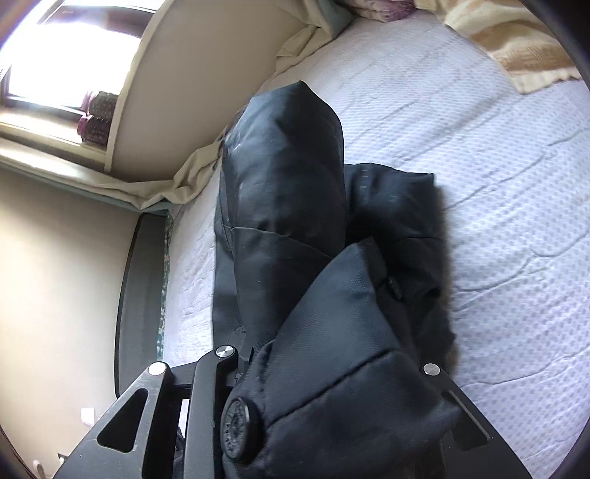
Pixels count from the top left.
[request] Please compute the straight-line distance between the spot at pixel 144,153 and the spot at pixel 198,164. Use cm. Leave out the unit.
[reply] 31.6
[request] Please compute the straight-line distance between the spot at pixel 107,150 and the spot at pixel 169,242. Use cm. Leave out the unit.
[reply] 61.2
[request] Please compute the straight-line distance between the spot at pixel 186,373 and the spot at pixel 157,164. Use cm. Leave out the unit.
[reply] 110.4
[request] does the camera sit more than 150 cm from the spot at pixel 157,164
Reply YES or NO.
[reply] NO
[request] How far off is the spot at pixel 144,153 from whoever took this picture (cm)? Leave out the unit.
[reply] 81.3
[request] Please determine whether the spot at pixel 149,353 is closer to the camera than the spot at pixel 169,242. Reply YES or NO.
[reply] YES
